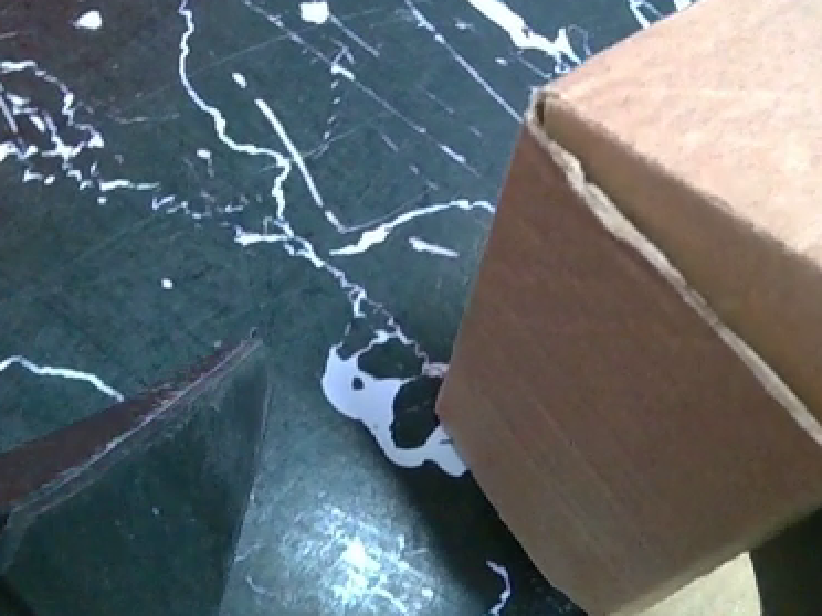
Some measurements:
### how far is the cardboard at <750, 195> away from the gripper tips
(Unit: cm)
7.2

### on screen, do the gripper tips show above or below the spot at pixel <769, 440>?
above

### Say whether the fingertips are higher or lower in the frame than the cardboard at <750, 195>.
lower

